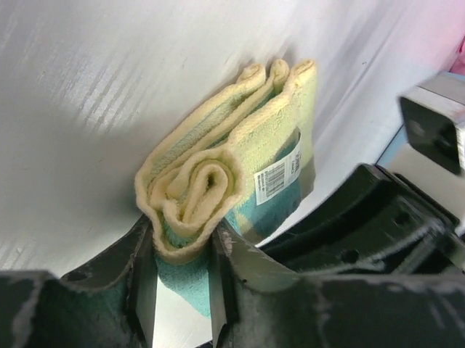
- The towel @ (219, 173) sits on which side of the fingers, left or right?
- Right
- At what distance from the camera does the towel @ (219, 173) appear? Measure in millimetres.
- About 127 mm
